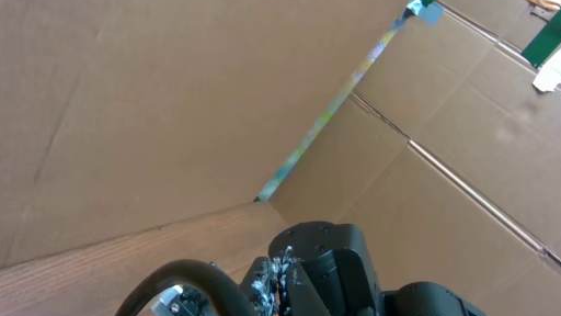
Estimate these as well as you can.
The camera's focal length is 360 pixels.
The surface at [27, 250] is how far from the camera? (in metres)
Roughly 0.570 metres from the viewpoint.
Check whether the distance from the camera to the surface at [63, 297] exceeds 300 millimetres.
Yes
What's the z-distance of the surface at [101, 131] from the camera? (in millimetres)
It's about 515 millimetres away.
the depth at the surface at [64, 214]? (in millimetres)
577 millimetres or so.
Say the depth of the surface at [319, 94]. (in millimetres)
927 millimetres or so.
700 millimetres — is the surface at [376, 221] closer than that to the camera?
No
